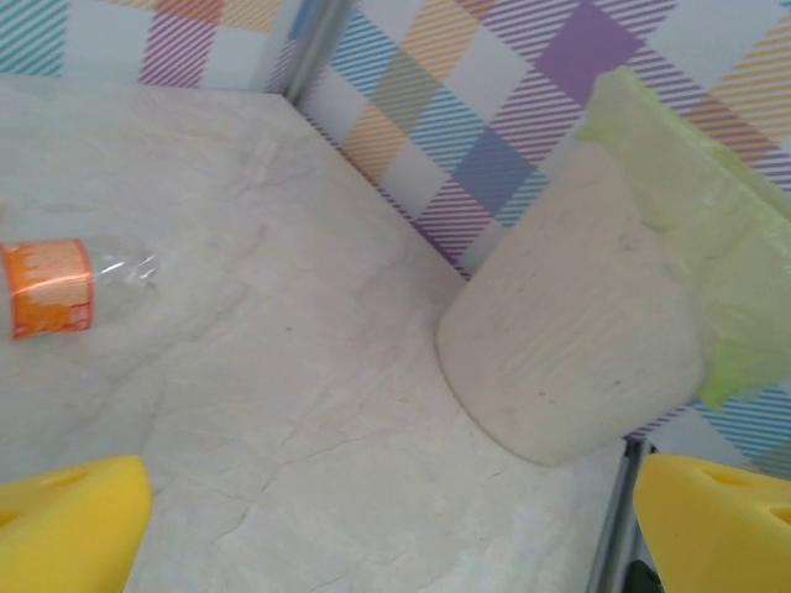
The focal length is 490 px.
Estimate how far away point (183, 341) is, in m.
0.365
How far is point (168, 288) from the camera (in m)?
0.391
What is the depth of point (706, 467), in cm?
8.2
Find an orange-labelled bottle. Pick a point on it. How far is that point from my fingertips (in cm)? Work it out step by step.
Where the fingertips would meet: at (392, 481), depth ≈ 9.3 cm
Orange-labelled bottle: at (50, 287), depth ≈ 28.0 cm
Forward = object depth - fingertip depth = 28.0 - 9.3 = 18.7 cm
Right of the fingertips ≈ -19.8 cm
Down from the fingertips ≈ -4.1 cm
Total distance = √(forward² + right² + down²) = √(18.7² + (-19.8)² + (-4.1)²) = 27.5 cm
